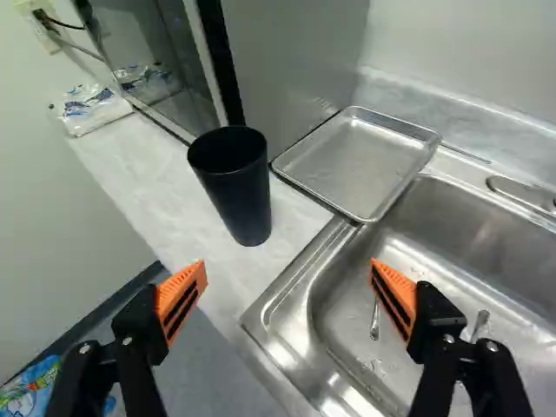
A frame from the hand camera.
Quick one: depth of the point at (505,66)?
36.5 cm
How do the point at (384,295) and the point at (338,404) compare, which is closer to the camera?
the point at (384,295)
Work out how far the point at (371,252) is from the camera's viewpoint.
53.3 cm
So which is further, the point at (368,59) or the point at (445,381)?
the point at (368,59)
